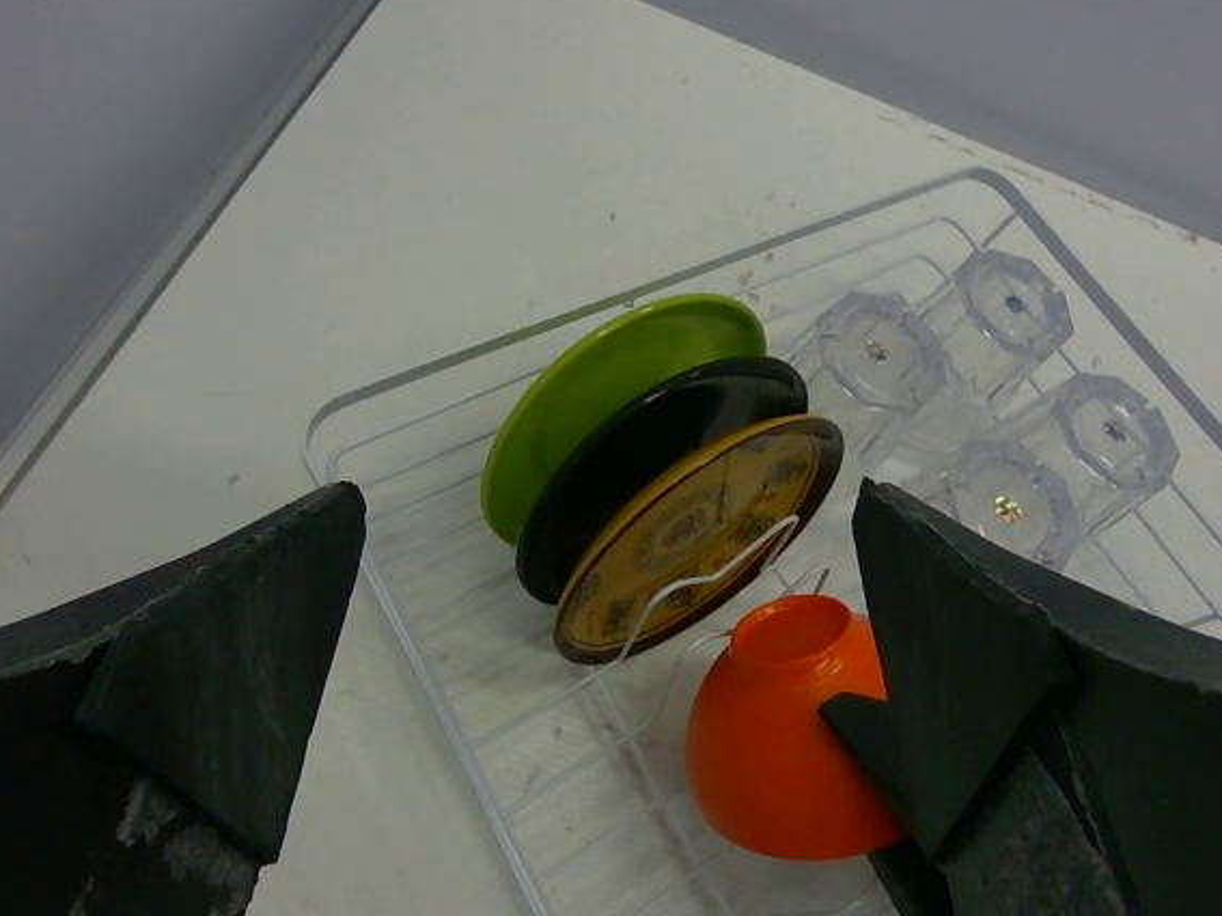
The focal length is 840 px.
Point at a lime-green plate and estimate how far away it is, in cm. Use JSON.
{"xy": [669, 335], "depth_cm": 33.3}
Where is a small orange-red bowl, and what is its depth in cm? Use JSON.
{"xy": [779, 787], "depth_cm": 29.3}
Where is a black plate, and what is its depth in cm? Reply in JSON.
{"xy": [723, 397], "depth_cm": 32.4}
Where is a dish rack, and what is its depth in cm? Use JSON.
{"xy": [570, 748], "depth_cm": 37.9}
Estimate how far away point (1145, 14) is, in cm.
58.8
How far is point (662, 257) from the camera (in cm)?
53.1
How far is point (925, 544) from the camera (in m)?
0.114
